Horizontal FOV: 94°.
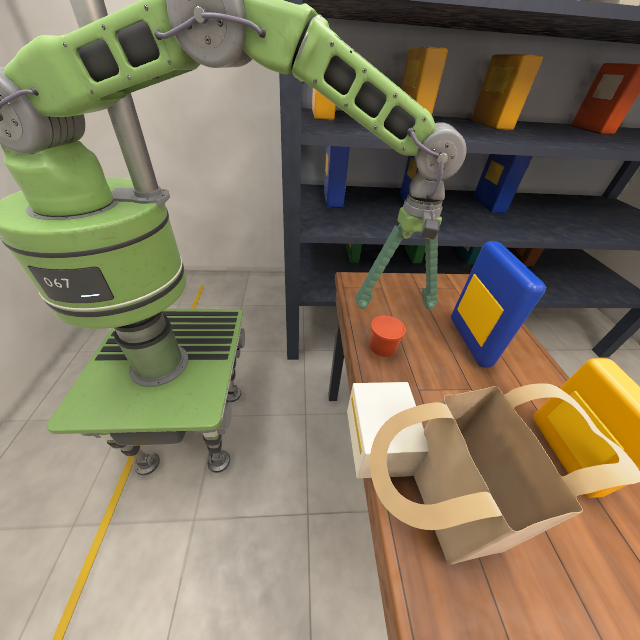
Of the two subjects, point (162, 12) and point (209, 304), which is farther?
point (209, 304)

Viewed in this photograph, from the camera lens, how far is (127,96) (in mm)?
591

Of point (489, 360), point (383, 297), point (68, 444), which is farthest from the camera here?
point (68, 444)

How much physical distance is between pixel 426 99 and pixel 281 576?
77.23 inches

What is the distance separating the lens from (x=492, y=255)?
0.753 m

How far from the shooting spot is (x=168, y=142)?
187.7cm

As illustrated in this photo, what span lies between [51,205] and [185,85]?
5.169 ft

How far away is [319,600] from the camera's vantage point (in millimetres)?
1022

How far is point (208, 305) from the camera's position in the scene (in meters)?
2.161

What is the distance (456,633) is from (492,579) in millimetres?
101

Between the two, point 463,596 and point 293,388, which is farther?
point 293,388

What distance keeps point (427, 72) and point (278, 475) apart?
1.809 m

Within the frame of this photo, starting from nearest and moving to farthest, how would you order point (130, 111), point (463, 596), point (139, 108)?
point (463, 596) → point (130, 111) → point (139, 108)

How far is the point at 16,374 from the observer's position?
4.892 ft

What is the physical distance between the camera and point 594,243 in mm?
1401

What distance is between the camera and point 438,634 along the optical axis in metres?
0.432

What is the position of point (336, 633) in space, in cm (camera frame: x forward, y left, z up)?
(96.5, -5.4, -101.9)

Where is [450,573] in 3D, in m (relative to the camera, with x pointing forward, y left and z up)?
(0.484, -0.213, -0.413)

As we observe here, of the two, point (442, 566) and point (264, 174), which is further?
point (264, 174)

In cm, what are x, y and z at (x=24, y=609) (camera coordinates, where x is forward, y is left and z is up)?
(96.7, 96.2, -94.3)

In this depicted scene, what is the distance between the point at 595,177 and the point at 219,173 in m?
2.437

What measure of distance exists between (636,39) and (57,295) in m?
2.393

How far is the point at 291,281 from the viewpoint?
143.9 centimetres
